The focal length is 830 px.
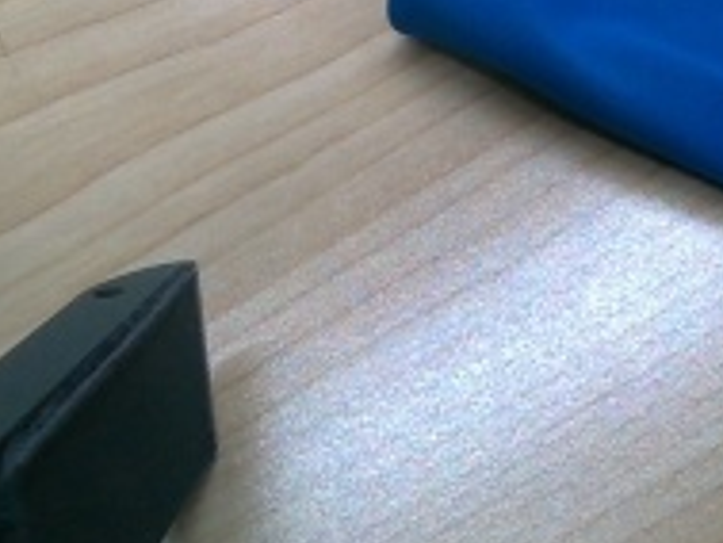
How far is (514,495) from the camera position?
3.88 inches

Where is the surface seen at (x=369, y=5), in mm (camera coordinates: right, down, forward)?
(2, -44, 137)

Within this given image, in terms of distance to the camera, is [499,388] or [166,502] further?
[499,388]

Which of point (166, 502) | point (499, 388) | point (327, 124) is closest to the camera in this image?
point (166, 502)

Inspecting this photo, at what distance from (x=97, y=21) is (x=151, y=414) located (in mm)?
86

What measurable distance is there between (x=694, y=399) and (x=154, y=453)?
63 mm

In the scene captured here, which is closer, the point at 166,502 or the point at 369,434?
the point at 166,502

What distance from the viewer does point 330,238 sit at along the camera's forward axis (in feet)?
0.387

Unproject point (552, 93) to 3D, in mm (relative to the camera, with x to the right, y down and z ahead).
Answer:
(28, -26, 119)

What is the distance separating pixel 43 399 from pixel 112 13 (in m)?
0.092

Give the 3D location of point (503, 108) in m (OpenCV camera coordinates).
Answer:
(0.022, -0.025, 0.124)

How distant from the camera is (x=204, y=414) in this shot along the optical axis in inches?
3.73

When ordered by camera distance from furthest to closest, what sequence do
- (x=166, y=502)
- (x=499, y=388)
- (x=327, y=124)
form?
(x=327, y=124) → (x=499, y=388) → (x=166, y=502)

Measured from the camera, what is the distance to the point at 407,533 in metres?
0.099

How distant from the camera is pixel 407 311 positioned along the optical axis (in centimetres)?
11.1

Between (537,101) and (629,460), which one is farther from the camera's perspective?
(537,101)

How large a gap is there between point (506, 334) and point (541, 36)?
0.145 ft

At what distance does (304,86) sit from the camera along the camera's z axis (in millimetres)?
131

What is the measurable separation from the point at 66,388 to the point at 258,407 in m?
0.039

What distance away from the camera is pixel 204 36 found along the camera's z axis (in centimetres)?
13.8

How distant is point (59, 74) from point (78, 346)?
0.076m

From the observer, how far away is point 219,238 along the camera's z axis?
0.121 meters

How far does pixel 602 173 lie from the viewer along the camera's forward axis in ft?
0.382
